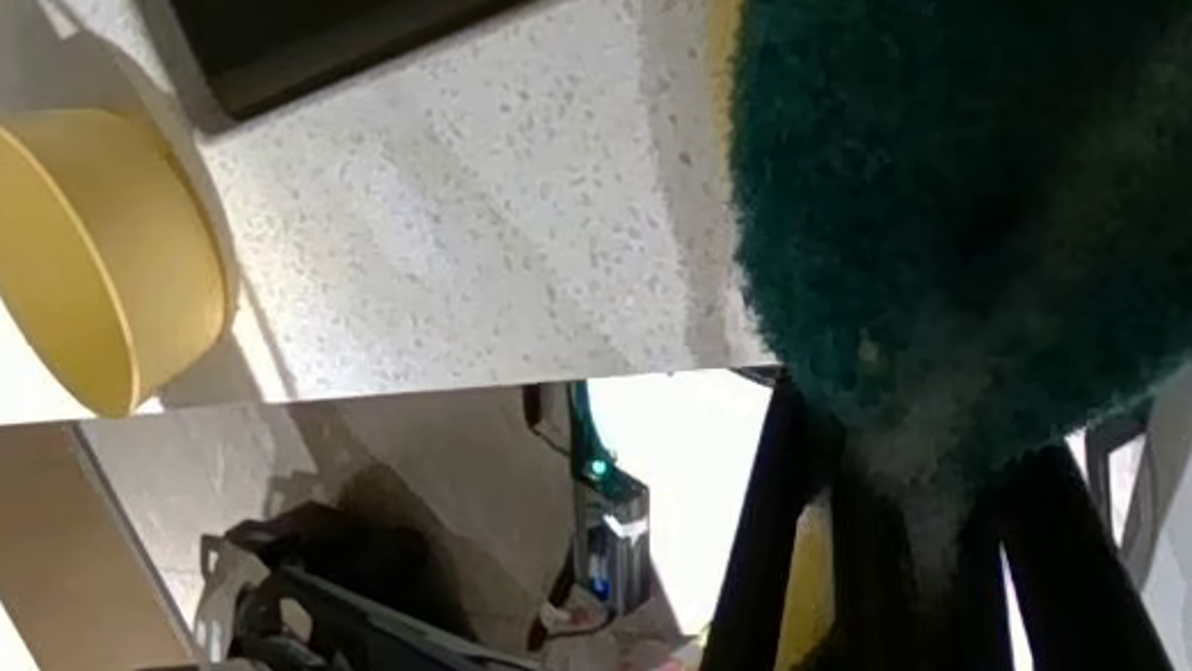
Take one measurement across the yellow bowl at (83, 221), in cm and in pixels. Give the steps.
Real size ≈ 10.5 cm
Opposite edges: (22, 113), (173, 377)
Apparent size = √((173 - 22)² + (377 - 113)²) = 304 px
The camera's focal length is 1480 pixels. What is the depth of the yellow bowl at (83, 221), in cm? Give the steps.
Distance = focal length · real size / apparent size = 1480 · 10.5 / 304 = 51.1 cm
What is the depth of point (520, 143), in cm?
39.0
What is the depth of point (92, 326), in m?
0.579
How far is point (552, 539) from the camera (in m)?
2.133
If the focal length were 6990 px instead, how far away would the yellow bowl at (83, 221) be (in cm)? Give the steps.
Distance = focal length · real size / apparent size = 6990 · 10.5 / 304 = 241.4 cm
